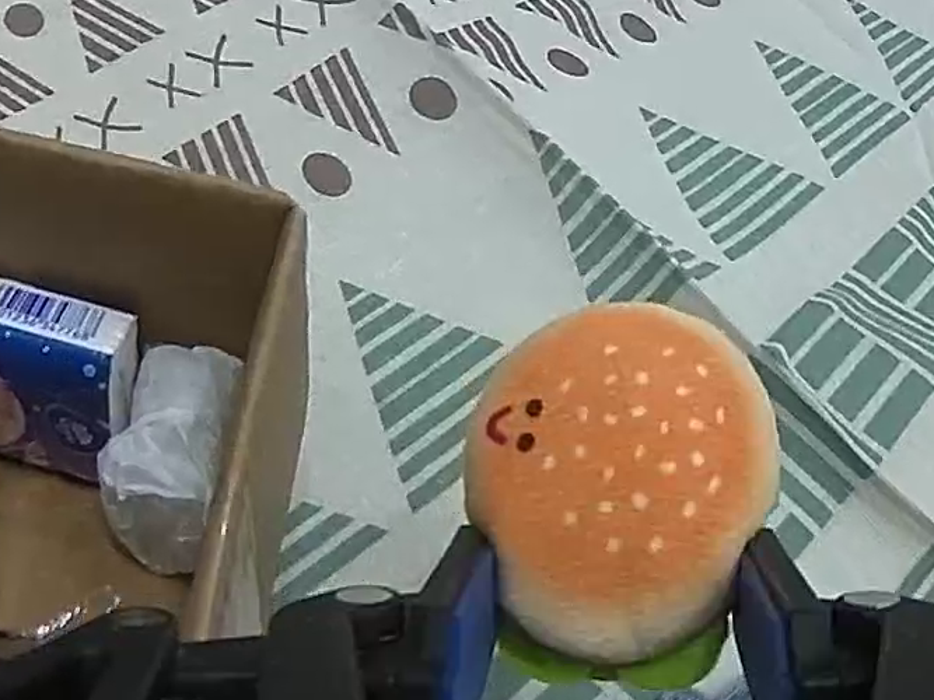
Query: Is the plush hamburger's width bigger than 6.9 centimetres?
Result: no
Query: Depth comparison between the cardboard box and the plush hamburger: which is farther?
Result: cardboard box
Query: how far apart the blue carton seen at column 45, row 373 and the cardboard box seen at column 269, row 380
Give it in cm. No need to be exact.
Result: 7
